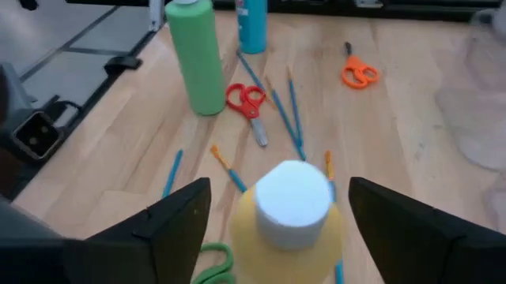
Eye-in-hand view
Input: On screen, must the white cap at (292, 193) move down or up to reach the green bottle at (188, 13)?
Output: up
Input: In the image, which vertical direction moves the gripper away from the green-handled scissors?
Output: up
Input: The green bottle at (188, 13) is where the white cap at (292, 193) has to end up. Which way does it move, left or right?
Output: left
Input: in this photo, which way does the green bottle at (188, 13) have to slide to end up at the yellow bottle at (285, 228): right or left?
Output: right
